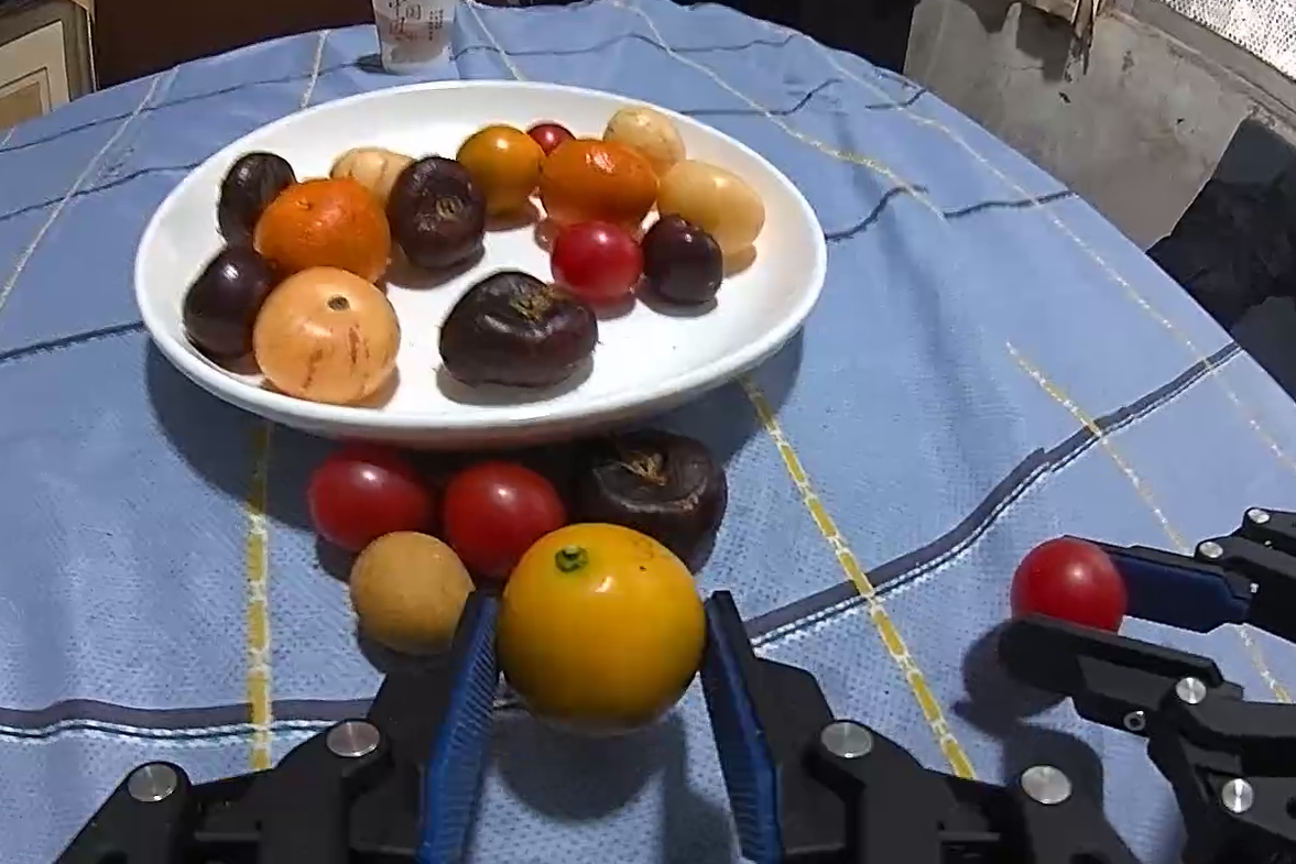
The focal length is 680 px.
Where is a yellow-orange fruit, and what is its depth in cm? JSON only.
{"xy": [602, 624], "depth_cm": 10.5}
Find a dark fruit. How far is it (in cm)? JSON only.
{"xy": [652, 481], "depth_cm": 16.6}
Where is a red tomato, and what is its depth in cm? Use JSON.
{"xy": [1067, 586], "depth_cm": 12.6}
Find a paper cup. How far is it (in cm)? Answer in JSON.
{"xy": [415, 15], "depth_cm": 40.6}
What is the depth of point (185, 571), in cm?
15.7
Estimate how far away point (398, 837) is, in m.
0.063
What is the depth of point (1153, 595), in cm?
12.5
